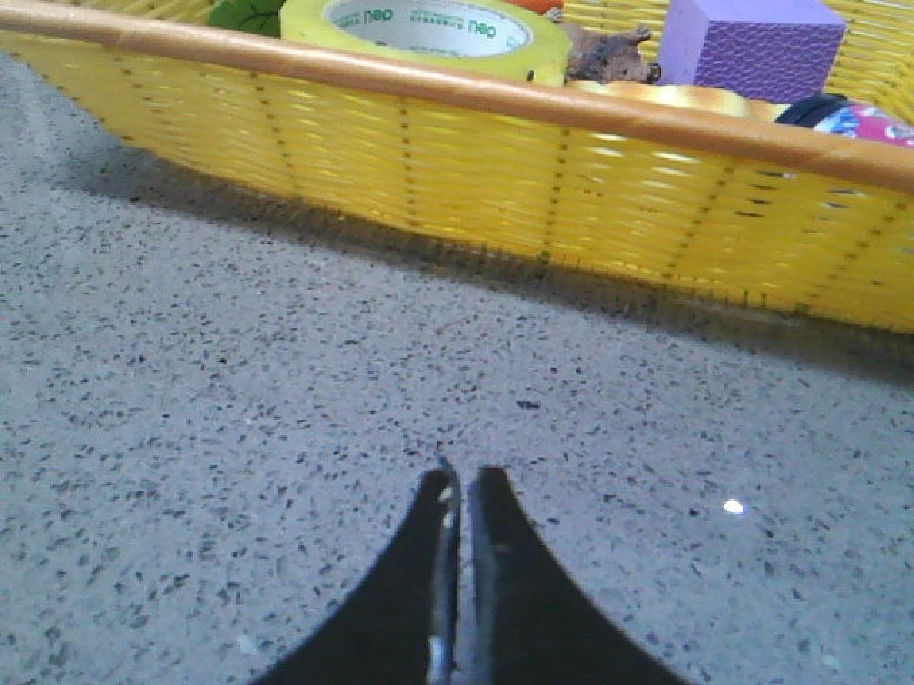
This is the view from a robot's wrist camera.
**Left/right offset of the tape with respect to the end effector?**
11 mm to the left.

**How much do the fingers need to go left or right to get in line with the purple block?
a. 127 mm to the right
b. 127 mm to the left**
a

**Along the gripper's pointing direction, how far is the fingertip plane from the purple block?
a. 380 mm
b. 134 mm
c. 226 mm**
c

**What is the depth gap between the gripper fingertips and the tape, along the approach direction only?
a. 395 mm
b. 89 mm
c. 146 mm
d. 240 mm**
d

